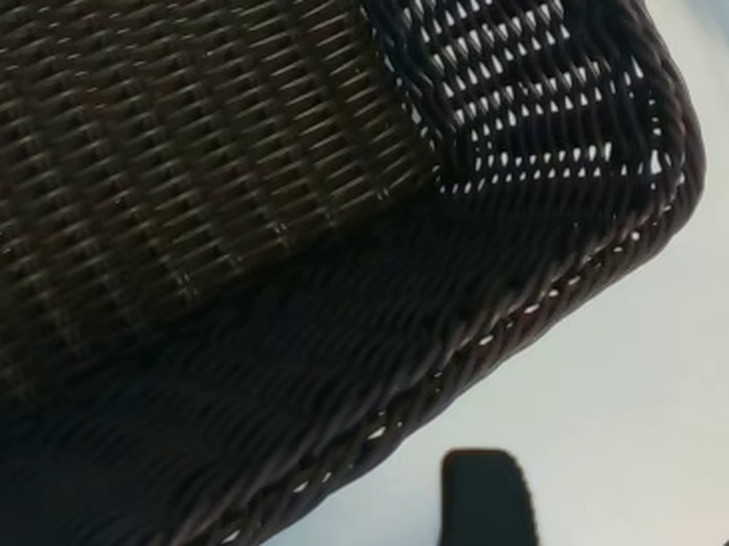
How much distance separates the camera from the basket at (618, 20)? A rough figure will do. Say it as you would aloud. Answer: Three hundred thirty millimetres
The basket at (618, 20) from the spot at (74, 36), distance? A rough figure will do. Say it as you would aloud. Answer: One hundred seventy-six millimetres
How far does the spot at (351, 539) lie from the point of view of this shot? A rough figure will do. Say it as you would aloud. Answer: Three hundred fifty-six millimetres
